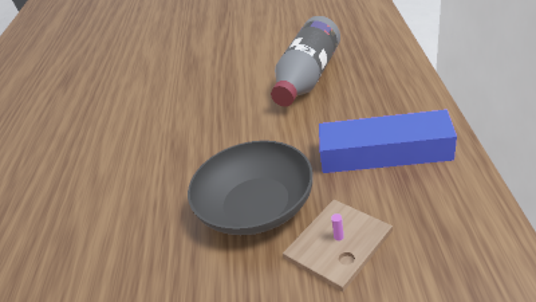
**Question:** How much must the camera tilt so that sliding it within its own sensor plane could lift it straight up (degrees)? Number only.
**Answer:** 38

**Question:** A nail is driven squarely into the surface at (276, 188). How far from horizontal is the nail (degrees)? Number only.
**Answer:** 88

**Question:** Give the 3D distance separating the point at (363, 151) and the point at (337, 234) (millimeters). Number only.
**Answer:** 109

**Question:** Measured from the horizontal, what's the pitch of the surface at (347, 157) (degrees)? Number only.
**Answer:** 90

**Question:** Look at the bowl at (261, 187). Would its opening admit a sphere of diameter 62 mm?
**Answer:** yes

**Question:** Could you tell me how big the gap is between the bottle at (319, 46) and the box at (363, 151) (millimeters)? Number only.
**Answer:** 72

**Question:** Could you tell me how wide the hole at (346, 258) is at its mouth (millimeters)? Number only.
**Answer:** 15

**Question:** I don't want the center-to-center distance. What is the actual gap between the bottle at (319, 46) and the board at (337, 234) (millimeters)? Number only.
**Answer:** 167

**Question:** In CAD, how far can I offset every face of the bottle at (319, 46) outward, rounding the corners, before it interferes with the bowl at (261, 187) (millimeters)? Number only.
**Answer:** 91

